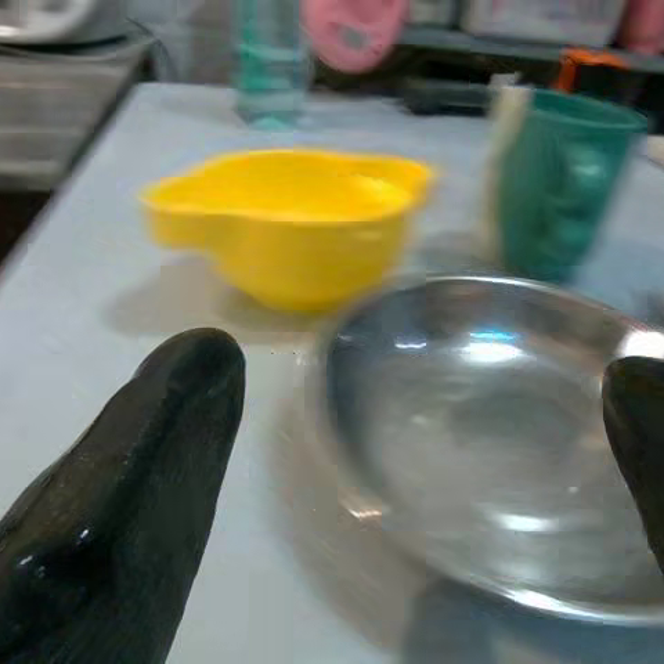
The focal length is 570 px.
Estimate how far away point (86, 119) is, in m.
0.50
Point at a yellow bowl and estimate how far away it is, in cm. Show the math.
Pixel: (318, 252)
Edge pixels: (148, 218), (405, 239)
Size in pixels = √((405 − 148)² + (239 − 218)²) = 258 px
True size ≈ 10.8 cm
Distance from the camera = focal length × true size ÷ size in pixels = 570 × 10.8 ÷ 258 = 23.9 cm
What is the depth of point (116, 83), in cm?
61.6
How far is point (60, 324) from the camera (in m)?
0.25
